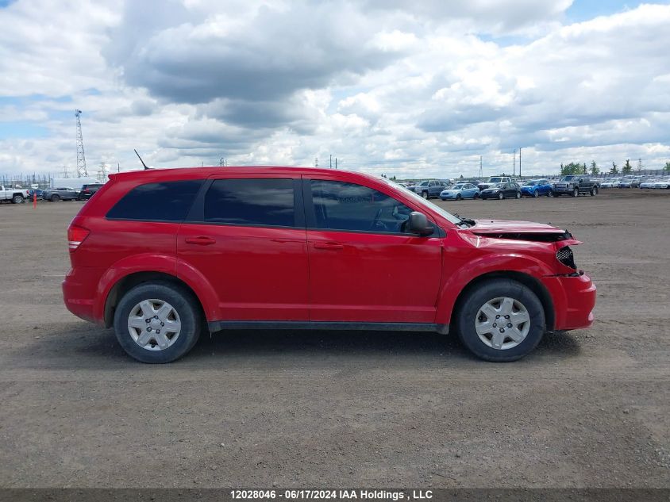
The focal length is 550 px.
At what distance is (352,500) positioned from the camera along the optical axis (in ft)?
9.51

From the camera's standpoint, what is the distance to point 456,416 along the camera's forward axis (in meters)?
3.85

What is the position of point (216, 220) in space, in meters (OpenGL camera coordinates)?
(-1.10, 0.29, -5.04)

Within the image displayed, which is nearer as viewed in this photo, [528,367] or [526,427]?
[526,427]

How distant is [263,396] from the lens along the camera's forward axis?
4.26m

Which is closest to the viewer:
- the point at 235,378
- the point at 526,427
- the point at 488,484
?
the point at 488,484

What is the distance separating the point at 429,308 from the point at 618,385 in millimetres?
1624

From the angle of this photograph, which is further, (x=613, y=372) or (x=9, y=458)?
(x=613, y=372)

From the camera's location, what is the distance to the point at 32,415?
3.96 meters

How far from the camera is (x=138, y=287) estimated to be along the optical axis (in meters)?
4.99

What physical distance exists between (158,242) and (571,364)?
3882mm

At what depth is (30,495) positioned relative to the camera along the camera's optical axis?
2.96 metres

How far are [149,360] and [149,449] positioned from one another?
1.66 m

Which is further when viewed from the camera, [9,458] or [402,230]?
[402,230]

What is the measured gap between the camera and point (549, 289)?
4.91 meters

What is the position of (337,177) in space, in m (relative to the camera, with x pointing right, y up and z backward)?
(0.03, 0.69, -5.09)

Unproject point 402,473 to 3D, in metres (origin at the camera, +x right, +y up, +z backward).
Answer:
(0.39, -1.28, -3.14)

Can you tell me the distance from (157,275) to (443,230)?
2.67 metres

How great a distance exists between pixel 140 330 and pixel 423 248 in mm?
2682

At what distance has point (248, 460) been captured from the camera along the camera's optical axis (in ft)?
10.8

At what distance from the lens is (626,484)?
3007 millimetres

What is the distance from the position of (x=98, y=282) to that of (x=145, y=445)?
203cm

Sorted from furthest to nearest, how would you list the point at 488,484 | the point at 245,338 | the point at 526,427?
the point at 245,338
the point at 526,427
the point at 488,484
